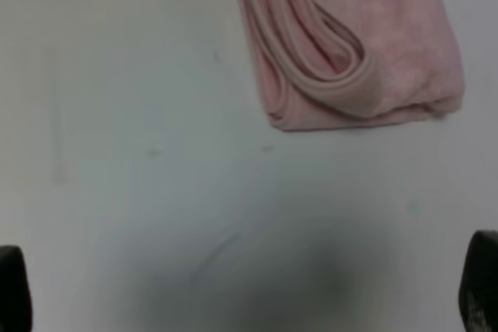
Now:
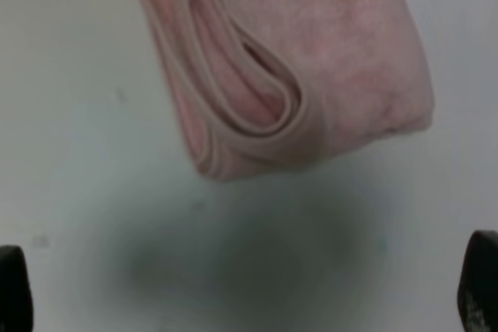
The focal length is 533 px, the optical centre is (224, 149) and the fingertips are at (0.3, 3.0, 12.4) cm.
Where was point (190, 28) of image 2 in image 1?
[281, 3]
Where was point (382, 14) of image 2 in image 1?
[427, 14]
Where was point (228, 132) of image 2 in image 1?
[304, 79]
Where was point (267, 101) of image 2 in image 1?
[333, 61]
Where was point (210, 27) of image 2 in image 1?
[293, 6]
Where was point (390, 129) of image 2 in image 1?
[427, 105]
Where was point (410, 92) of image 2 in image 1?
[446, 73]
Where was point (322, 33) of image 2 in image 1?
[378, 23]
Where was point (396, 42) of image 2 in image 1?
[436, 35]
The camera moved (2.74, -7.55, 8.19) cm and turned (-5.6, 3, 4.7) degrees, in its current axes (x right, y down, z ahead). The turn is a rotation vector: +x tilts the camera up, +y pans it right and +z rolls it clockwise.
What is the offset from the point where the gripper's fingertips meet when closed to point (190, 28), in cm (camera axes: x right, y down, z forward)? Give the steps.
Same point in image 1: (281, 3)
Lens distortion: small
With the camera's turn undone = (281, 3) rotated by (5.6, -3, -4.7) degrees = (240, -57)
Shift in y = -57 − 28 = -85 px
Pixels from centre = -57 − 149 = -206 px
Depth = (focal length × move down − pixels from centre × move ahead) / shift = (533 × (-7.55) − (-206) × 8.19) / (-85) = (-4024.15 − (-1687.14)) / (-85) = -2337.01 / (-85) = 27.5 cm
Right of the camera = (x − centre x) × depth / focal length = (190 − 224) × 27.5 / 533 = -1.8 cm
Down from the camera = (y − centre y) × depth / focal length = (28 − 149) × 27.5 / 533 = -6.2 cm
From the fingertips = (right, down, depth) − fingertips = (-1.8, -6.2, 27.5) − (0.3, 3.0, 12.4) = (-2.1, -9.2, 15.1) cm
Would closing now pinch that exact spot? no
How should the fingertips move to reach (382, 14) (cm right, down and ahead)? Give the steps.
Same point in image 1: (427, 14)
Lens distortion: small
With the camera's turn undone = (427, 14) rotated by (5.6, -3, -4.7) degrees = (388, -55)
Shift in y = -55 − 14 = -69 px
Pixels from centre = -55 − 149 = -204 px
Depth = (focal length × move down − pixels from centre × move ahead) / shift = (533 × (-7.55) − (-204) × 8.19) / (-69) = (-4024.15 − (-1670.76)) / (-69) = -2353.39 / (-69) = 34.1 cm
Right of the camera = (x − centre x) × depth / focal length = (382 − 224) × 34.1 / 533 = 10.1 cm
Down from the camera = (y − centre y) × depth / focal length = (14 − 149) × 34.1 / 533 = -8.6 cm
From the fingertips = (right, down, depth) − fingertips = (10.1, -8.6, 34.1) − (0.3, 3.0, 12.4) = (9.8, -11.6, 21.7) cm
Would closing now pinch that exact spot? no
